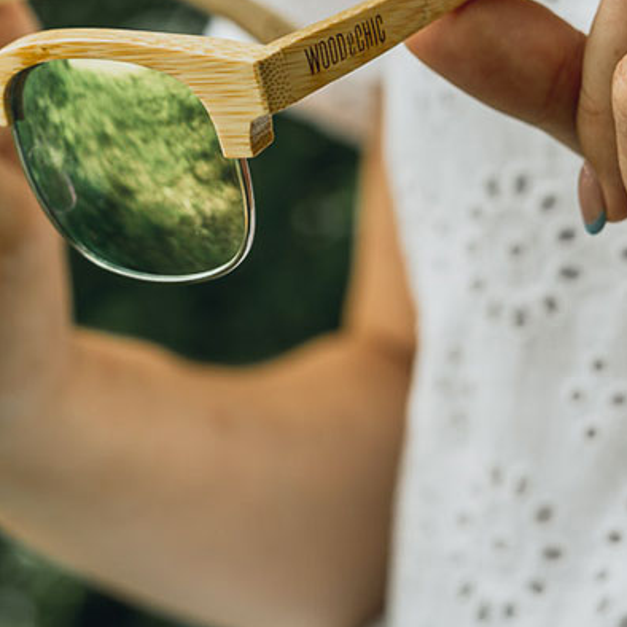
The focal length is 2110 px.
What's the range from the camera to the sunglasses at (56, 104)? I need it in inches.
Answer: Measured from the camera, the sunglasses at (56, 104) is 17.7 in away.
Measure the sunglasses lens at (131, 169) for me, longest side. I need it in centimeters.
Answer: Measured end to end, the sunglasses lens at (131, 169) is approximately 6.1 cm.
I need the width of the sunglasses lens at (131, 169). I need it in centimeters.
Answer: For the sunglasses lens at (131, 169), the width is 4.0 cm.
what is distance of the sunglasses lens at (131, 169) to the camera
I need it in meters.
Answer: The depth of the sunglasses lens at (131, 169) is 0.452 m.
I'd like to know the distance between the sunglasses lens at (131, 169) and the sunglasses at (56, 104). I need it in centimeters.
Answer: Straight-line distance, the sunglasses lens at (131, 169) to the sunglasses at (56, 104): 2.1 cm.
